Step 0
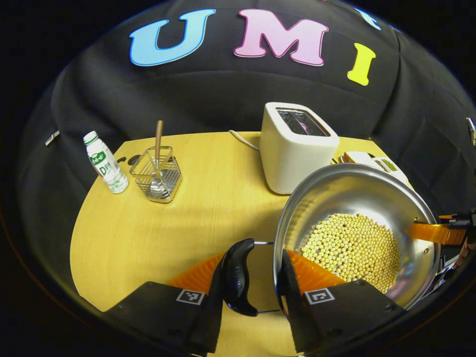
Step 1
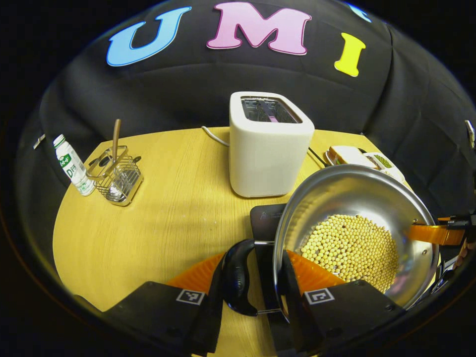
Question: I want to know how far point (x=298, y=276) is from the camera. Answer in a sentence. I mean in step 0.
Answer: The depth is 8.1 centimetres.

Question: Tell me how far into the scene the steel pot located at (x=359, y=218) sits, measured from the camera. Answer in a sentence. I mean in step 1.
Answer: The steel pot located at (x=359, y=218) sits about 18.7 centimetres away.

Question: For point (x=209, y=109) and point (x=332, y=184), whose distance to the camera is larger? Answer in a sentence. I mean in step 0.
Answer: Point (x=209, y=109) is further.

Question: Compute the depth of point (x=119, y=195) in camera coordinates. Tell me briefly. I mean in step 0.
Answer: Close to 34.1 centimetres.

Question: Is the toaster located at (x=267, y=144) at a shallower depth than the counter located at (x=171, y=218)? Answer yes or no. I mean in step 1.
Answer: yes

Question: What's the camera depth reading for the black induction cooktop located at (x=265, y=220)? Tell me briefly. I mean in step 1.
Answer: Estimated at 20.3 centimetres.

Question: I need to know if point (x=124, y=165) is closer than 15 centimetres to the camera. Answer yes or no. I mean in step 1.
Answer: no

